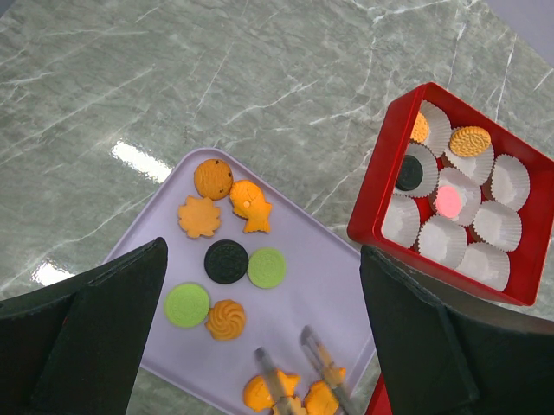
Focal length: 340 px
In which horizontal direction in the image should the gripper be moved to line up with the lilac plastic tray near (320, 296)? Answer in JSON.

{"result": "right"}

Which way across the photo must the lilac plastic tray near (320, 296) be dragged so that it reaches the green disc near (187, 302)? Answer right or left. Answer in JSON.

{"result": "left"}

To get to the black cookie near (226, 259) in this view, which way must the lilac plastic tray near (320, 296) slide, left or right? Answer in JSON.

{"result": "left"}

